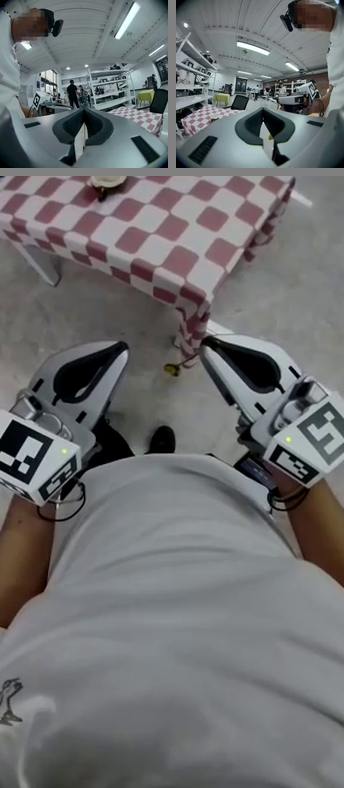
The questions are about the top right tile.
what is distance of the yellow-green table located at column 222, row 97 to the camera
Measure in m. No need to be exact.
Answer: 2.1 m
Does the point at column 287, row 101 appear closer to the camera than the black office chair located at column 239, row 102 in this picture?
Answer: yes
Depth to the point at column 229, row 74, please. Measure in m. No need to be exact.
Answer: 4.8 m
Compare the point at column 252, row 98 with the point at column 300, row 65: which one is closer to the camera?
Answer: the point at column 300, row 65
